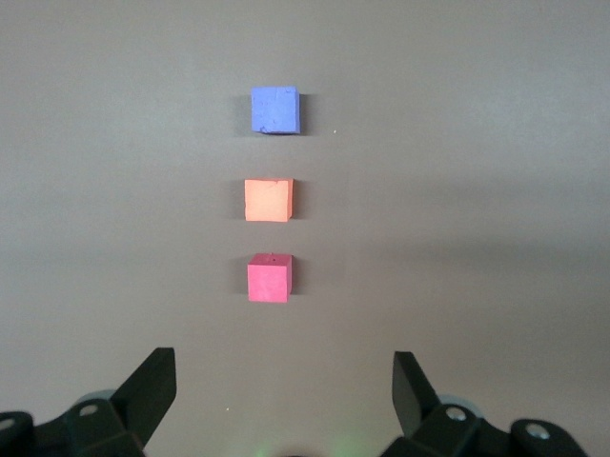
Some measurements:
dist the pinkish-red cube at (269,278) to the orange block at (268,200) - 118 mm
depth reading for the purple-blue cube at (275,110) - 502 mm
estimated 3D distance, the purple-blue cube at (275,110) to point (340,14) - 171 mm
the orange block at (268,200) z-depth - 529 mm
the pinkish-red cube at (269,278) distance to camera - 557 mm
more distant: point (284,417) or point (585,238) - Point (284,417)
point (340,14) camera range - 521 mm
